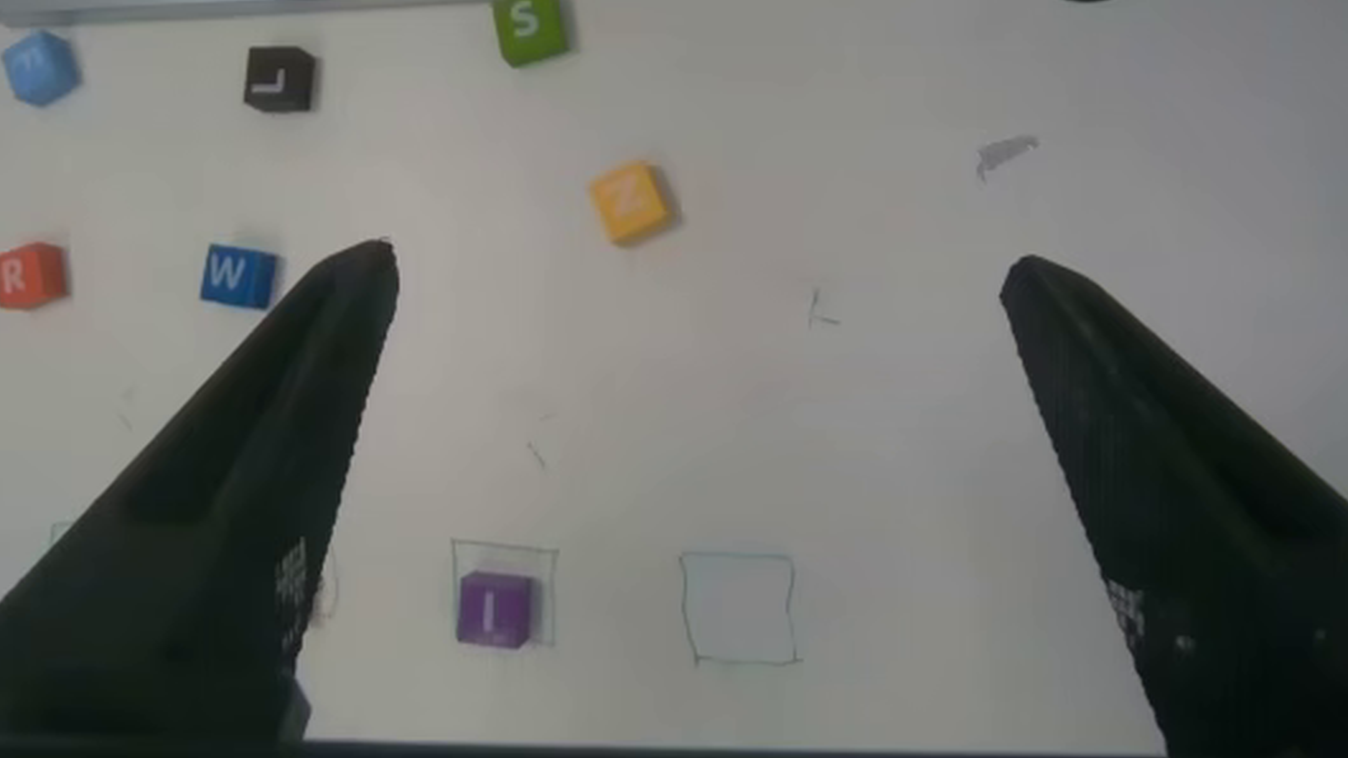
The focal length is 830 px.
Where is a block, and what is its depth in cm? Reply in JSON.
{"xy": [39, 59], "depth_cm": 44.7}
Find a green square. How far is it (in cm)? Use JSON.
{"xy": [530, 8], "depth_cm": 39.3}
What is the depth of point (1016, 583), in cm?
34.8
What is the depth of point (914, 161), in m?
0.370
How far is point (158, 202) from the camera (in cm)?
44.4
